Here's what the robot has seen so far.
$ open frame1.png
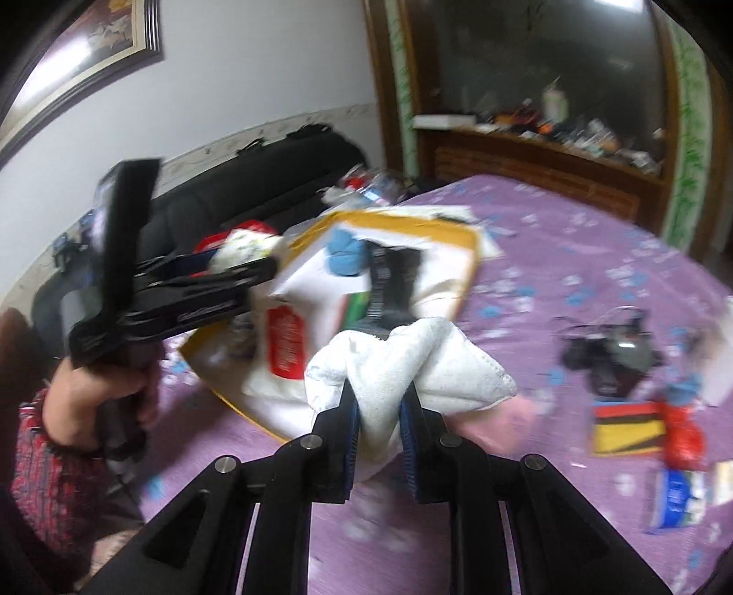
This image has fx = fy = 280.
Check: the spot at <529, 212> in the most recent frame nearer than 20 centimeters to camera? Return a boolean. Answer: False
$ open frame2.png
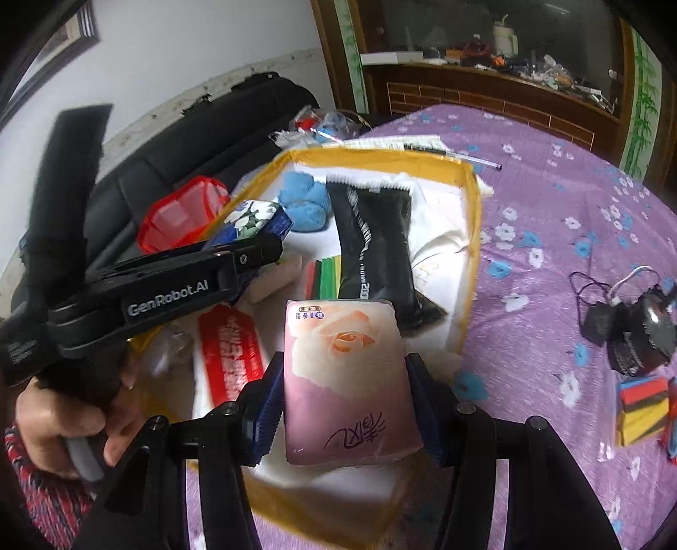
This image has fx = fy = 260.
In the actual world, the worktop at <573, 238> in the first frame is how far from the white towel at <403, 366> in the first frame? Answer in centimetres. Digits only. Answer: 47.0
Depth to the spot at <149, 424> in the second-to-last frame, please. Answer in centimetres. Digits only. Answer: 15.0
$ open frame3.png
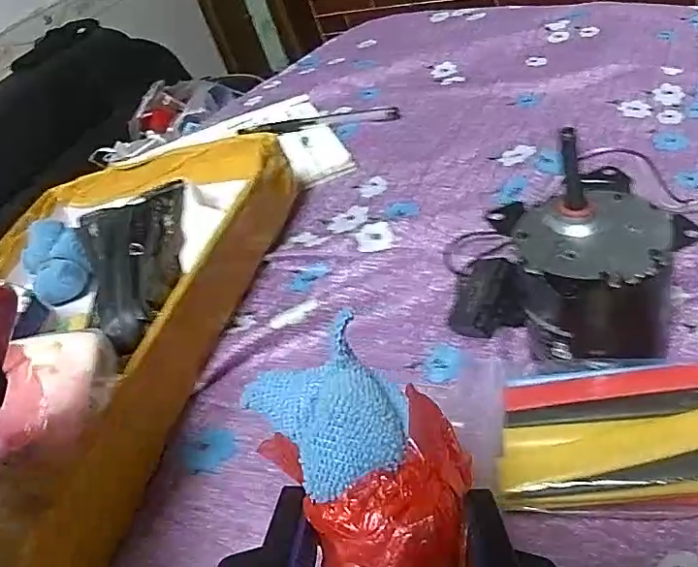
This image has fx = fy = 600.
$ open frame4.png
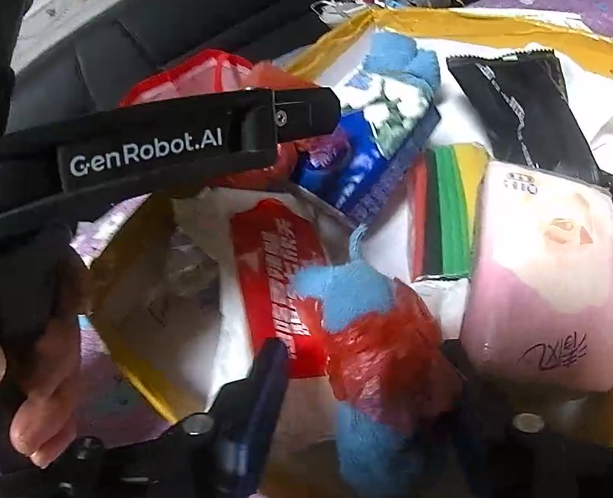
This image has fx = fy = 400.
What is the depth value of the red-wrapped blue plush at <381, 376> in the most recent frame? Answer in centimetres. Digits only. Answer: 9.3
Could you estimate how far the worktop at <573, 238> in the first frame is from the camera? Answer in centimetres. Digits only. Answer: 39.2
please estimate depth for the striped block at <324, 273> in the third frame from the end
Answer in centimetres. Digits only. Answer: 19.0
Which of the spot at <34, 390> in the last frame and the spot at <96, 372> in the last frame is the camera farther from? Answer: spot at <96, 372> in the last frame
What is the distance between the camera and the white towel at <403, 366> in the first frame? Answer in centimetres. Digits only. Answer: 10.9
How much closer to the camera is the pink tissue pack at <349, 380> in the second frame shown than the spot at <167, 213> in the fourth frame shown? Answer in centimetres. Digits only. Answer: 11.6
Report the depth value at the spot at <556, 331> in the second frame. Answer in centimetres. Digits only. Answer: 15.1
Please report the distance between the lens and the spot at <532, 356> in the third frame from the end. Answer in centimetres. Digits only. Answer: 14.7
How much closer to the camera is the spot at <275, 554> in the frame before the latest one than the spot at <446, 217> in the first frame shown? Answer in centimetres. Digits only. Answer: 36.6
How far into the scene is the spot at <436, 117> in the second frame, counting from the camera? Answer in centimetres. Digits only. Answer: 43.0
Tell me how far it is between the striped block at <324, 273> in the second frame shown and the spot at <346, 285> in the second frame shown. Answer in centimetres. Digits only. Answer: 3.5
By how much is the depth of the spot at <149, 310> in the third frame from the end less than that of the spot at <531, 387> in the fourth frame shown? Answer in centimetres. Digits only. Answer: 2.4
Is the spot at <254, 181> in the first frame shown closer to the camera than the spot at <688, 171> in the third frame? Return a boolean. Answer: False
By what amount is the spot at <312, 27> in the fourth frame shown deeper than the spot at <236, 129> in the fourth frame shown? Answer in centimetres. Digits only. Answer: 93.6
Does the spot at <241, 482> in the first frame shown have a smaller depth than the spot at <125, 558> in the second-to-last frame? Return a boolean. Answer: True
